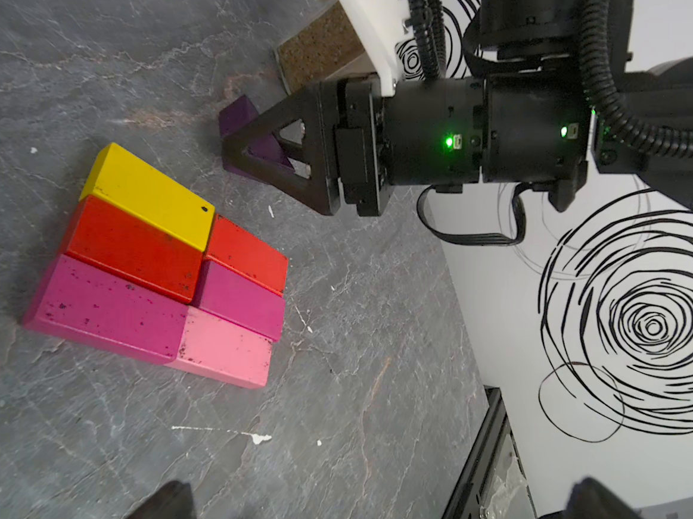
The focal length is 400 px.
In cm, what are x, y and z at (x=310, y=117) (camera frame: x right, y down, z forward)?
(-1.8, -7.0, 21.5)

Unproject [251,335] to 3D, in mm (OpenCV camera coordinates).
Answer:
(-57, 44, 248)

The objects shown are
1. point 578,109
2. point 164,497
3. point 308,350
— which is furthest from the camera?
point 308,350

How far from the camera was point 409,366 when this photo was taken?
0.423 m

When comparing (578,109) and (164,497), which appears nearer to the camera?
(164,497)

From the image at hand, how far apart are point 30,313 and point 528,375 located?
62.8 centimetres

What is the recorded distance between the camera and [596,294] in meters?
0.546

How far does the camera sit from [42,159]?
0.197m

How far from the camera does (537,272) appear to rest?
582 mm

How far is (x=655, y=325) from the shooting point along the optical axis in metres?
0.514

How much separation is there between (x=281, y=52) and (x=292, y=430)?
0.292 m

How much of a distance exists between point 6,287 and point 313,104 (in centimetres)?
15.3

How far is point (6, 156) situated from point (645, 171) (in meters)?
0.284

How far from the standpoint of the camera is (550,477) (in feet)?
2.057

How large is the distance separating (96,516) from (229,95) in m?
0.252

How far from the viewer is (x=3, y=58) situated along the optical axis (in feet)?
0.641

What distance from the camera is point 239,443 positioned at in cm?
23.9

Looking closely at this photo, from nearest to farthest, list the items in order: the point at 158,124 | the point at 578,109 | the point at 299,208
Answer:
the point at 578,109
the point at 158,124
the point at 299,208

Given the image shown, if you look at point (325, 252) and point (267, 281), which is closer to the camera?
point (267, 281)

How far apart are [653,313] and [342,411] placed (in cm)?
46.7

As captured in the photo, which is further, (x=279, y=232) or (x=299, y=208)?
(x=299, y=208)

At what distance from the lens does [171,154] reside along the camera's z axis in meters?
0.254

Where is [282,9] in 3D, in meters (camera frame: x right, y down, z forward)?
(-0.059, -0.224, 0.394)
